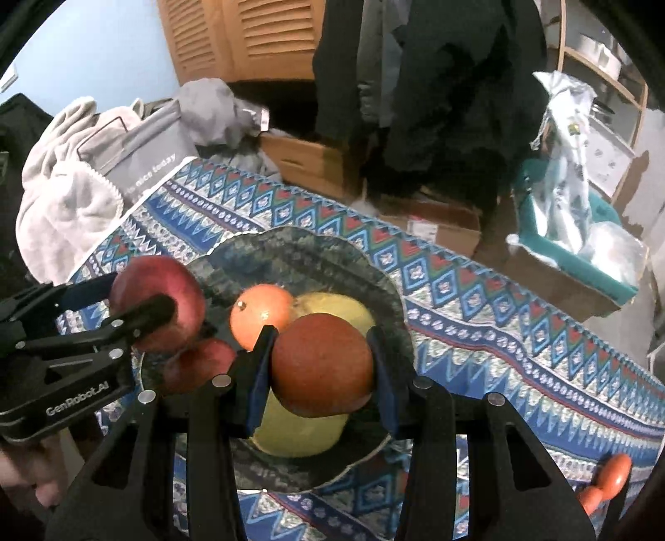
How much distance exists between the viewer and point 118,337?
0.093 m

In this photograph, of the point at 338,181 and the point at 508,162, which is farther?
the point at 338,181

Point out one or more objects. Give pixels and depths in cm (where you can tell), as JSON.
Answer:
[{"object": "small red apple", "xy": [198, 364], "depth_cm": 17.2}, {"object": "teal bin", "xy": [582, 258]}, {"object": "plate", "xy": [299, 250], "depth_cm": 26.4}, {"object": "orange-red fruit", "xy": [322, 364], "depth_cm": 8.8}]

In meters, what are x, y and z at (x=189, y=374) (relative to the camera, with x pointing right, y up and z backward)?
(-0.101, -0.081, -0.166)

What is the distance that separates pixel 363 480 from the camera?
0.154 metres

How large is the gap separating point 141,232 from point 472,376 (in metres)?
0.471

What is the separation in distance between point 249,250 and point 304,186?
632 millimetres

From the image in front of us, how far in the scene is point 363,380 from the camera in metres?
0.089

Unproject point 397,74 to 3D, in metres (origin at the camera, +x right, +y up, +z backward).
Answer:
(0.132, 0.337, -0.336)

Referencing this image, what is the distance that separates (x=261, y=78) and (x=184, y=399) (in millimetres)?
805

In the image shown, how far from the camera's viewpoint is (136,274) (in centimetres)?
13.6

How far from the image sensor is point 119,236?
0.326 m

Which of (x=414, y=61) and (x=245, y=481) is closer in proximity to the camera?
(x=245, y=481)

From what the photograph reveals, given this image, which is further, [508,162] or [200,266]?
[508,162]

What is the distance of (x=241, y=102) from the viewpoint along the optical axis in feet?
2.276

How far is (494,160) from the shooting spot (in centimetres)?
40.2

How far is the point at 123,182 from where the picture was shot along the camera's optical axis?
35.2cm

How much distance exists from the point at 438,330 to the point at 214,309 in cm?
23.2
